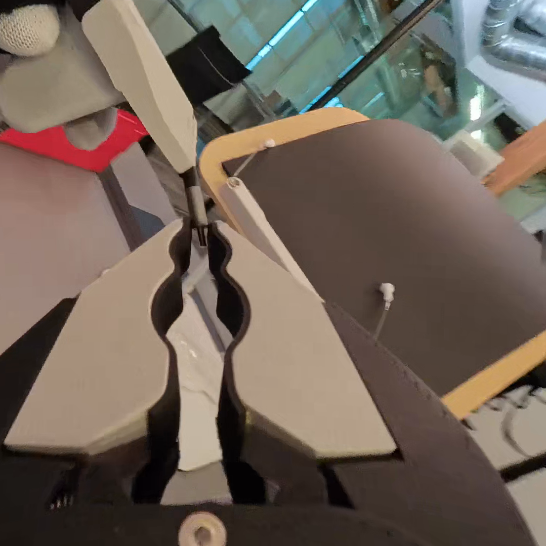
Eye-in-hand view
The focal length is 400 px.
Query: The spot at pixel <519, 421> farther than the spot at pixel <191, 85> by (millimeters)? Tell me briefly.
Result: 2340 mm, approximately.
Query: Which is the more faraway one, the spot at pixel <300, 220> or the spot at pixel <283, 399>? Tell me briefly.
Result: The more distant is the spot at pixel <300, 220>.
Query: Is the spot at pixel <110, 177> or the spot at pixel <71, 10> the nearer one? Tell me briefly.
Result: The spot at pixel <71, 10> is closest.
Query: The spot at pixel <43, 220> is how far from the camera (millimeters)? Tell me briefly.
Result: Its depth is about 387 mm.
